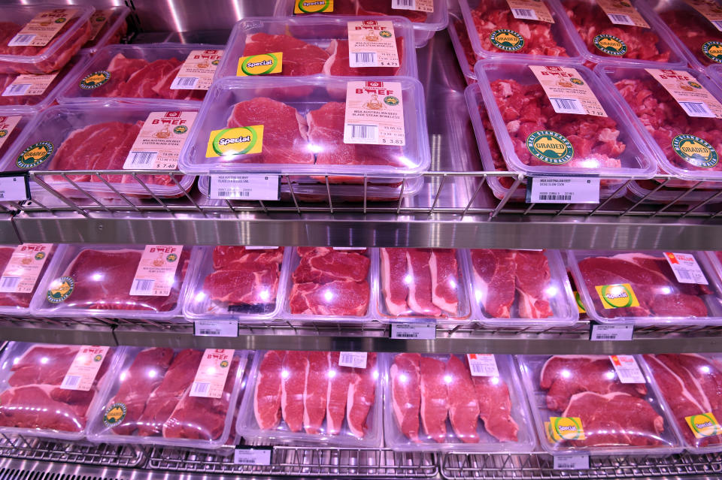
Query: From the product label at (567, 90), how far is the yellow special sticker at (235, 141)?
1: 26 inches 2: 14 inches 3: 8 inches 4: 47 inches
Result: 2: 14 inches
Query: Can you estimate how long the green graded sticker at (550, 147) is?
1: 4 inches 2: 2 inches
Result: 2: 2 inches
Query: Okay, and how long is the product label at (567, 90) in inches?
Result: 4 inches.
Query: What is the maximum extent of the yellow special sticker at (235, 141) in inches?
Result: 2 inches.
